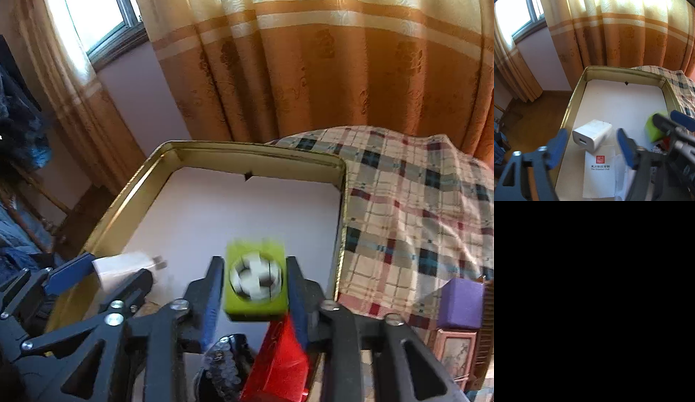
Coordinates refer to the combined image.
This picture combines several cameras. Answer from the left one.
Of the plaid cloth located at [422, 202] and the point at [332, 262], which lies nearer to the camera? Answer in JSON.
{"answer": "point at [332, 262]"}
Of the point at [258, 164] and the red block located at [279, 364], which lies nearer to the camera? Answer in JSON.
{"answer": "red block located at [279, 364]"}
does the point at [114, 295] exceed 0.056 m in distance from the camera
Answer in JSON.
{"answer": true}
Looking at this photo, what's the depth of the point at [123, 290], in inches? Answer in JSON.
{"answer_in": 4.4}
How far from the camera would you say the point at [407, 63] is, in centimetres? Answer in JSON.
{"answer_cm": 29.5}
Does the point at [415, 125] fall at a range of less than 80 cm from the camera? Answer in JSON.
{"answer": true}
